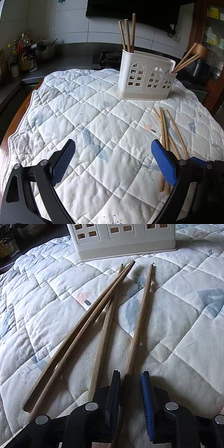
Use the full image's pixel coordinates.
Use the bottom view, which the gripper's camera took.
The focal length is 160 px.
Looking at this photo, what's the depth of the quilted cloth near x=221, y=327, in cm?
about 13.8 centimetres
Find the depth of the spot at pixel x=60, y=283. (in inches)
about 10.1 inches
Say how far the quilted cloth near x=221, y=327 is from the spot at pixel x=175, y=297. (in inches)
about 2.6 inches
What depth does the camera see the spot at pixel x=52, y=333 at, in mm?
about 185 millimetres
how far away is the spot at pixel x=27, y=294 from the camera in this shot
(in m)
about 0.267 metres
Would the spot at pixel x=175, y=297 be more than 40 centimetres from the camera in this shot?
no
